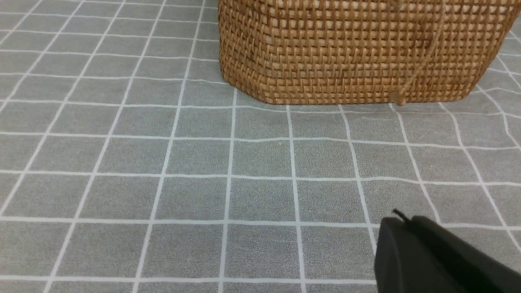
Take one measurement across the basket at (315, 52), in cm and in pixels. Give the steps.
Actual size ≈ 23.2 cm
Edge pixels: (219, 52), (497, 52)
Size in the image = 497 - 219 = 278 px
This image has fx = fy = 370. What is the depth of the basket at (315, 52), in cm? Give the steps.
Distance from the camera = focal length × actual size / size in the image = 370 × 23.2 / 278 = 30.9 cm
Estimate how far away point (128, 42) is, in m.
0.373
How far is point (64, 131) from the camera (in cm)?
27.5
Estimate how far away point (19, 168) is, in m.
0.247
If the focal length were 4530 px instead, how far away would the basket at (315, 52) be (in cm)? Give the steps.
Distance from the camera = focal length × actual size / size in the image = 4530 × 23.2 / 278 = 378.0 cm
